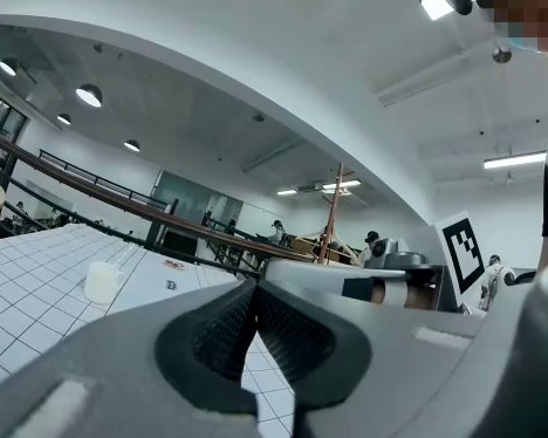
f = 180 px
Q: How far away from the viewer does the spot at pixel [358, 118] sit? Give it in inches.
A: Roughly 74.5 in.
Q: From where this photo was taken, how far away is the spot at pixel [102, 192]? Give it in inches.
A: Roughly 30.5 in.
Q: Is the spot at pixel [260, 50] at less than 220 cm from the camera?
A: Yes.
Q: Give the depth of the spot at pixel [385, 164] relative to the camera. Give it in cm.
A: Roughly 216.0 cm.
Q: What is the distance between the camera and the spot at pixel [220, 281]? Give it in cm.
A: Roughly 90.3 cm.
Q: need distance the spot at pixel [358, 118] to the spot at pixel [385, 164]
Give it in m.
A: Roughly 0.728 m.
